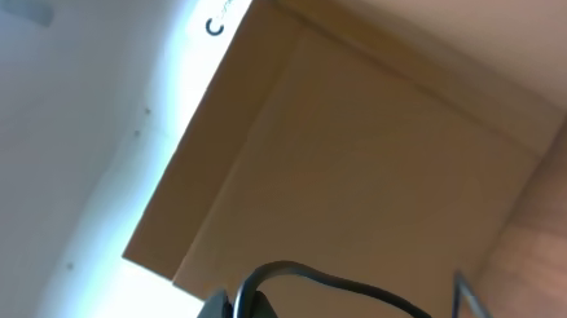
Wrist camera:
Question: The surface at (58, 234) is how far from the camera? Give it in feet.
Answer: That's 7.0 feet.

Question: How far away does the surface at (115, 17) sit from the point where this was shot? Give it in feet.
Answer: The surface at (115, 17) sits about 6.6 feet away.

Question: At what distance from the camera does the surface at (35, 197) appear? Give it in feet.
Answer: It's about 6.9 feet away.

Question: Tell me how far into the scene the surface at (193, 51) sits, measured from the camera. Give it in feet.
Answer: About 6.8 feet.

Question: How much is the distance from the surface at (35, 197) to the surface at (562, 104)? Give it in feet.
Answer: It comes to 7.4 feet.

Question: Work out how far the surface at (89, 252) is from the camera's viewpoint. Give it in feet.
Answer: Roughly 7.1 feet from the viewpoint.

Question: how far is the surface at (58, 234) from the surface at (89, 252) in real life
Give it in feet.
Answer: Estimated: 0.6 feet.

